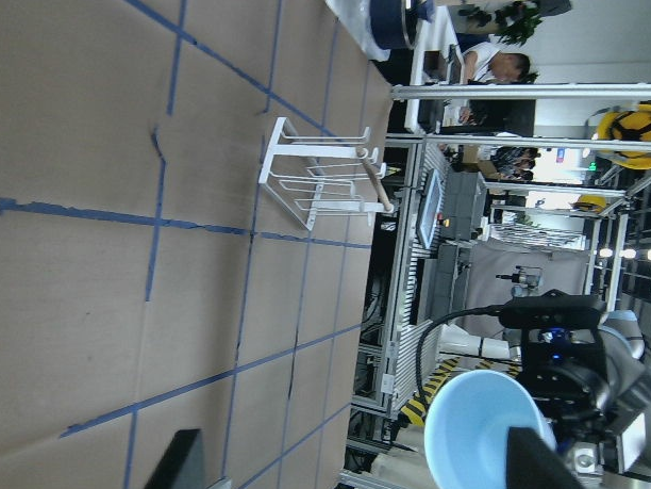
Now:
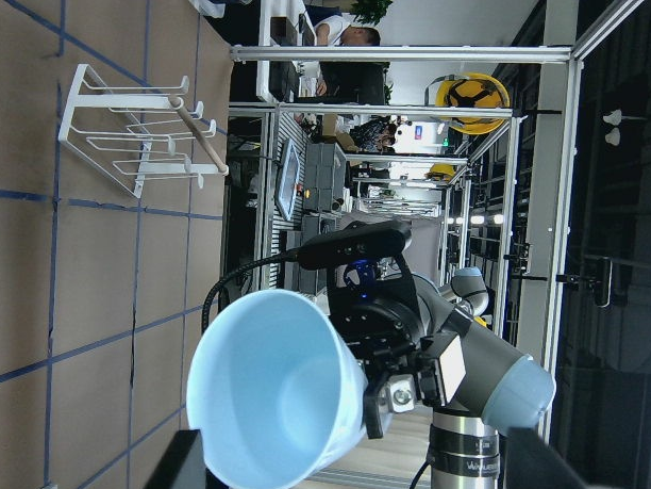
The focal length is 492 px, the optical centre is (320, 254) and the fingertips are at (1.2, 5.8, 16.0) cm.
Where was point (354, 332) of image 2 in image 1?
[544, 390]
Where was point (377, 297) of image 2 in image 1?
[568, 360]
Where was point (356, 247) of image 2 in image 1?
[554, 317]
